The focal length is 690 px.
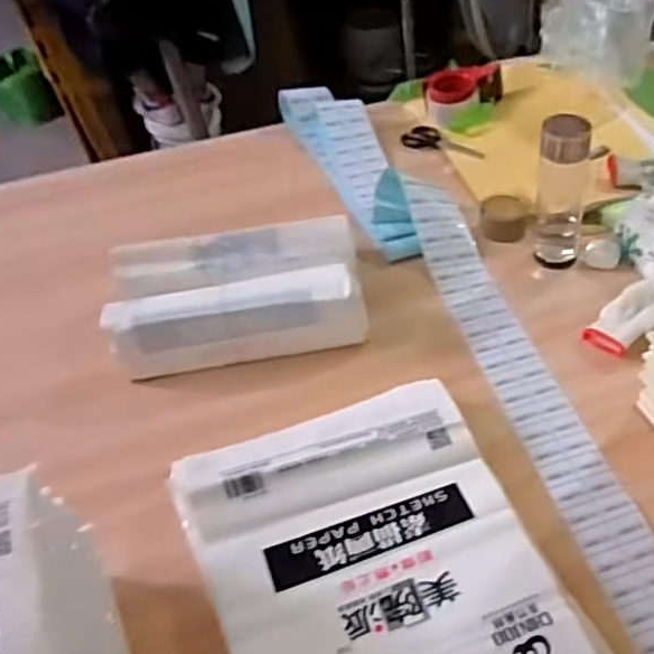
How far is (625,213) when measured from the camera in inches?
38.10

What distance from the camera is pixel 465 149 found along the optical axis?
4.037 feet

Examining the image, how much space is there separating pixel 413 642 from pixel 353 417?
0.269 meters

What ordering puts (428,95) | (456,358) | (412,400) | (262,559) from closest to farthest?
(262,559) → (412,400) → (456,358) → (428,95)

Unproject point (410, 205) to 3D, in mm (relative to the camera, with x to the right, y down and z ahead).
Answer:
(128, -164, 1060)

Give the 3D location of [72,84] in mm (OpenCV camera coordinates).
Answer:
(-720, -679, 2599)

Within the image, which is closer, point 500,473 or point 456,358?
point 500,473

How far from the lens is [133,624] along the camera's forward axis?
0.660 metres

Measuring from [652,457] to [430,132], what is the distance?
75.2 cm

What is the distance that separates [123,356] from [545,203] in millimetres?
587

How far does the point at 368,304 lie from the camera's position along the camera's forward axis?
0.995 m

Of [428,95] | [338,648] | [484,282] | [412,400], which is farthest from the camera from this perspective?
[428,95]

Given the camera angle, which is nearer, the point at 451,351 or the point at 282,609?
the point at 282,609

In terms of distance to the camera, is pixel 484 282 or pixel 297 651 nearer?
pixel 297 651

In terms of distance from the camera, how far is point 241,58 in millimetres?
2423

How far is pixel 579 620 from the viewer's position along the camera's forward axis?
552 mm

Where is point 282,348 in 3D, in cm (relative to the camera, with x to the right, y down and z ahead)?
(-4.9, 3.5, 92.6)

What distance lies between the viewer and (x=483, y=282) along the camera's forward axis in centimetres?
98.5

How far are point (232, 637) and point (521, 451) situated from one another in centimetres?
36.4

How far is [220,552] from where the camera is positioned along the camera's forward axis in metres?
0.683

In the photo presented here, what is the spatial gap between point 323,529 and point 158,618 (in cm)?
17.2

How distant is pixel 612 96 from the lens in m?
1.246

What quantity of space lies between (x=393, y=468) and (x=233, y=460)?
0.164 metres
